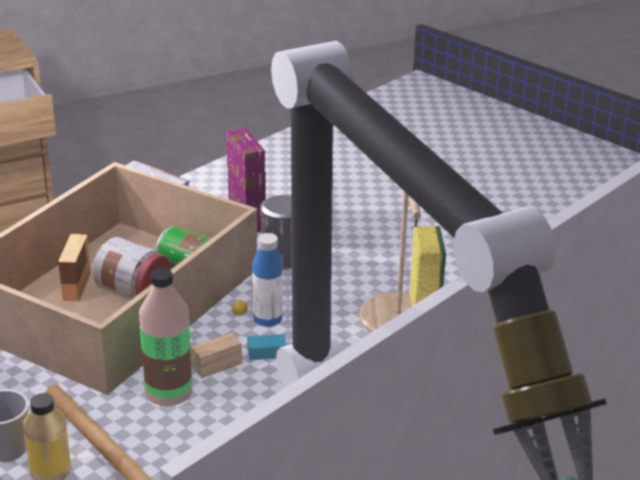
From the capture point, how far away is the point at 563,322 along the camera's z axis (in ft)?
6.112

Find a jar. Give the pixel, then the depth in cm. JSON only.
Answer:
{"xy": [126, 267], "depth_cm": 192.9}

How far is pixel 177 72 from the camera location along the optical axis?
472.0 centimetres

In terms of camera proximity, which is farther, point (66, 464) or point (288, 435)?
point (66, 464)

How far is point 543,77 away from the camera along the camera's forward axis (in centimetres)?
255.8

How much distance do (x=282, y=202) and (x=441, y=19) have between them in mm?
3321

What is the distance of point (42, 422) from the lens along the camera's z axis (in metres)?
1.574

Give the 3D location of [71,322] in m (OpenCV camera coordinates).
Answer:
(-0.357, 0.119, 1.744)

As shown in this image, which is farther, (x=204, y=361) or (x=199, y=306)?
(x=199, y=306)

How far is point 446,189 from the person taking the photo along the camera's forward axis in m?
1.246

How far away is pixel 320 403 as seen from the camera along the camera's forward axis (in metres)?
1.432

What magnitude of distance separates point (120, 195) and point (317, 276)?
2.248 feet

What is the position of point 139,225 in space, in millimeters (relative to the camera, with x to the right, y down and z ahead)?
(-322, -26, 2164)

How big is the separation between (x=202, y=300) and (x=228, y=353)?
0.148 metres

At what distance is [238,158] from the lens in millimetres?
2117

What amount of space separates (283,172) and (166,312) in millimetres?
736

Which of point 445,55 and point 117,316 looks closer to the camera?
point 117,316

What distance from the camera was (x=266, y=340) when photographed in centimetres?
186.0
